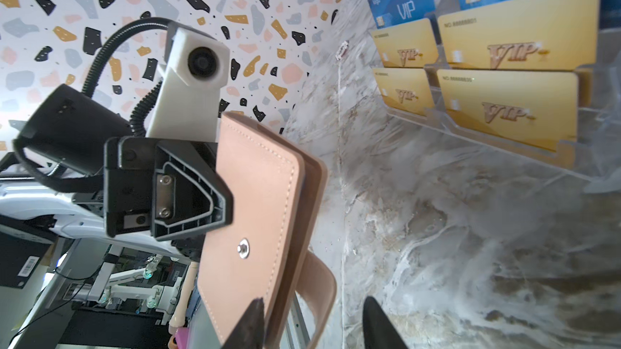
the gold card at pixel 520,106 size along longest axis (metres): 0.082
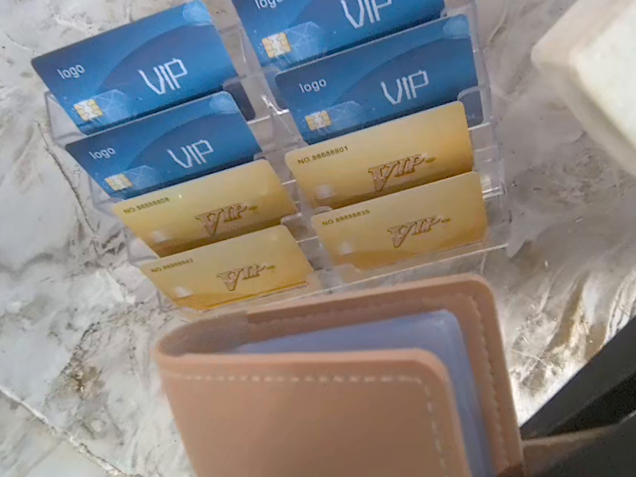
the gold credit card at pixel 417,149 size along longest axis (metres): 0.085
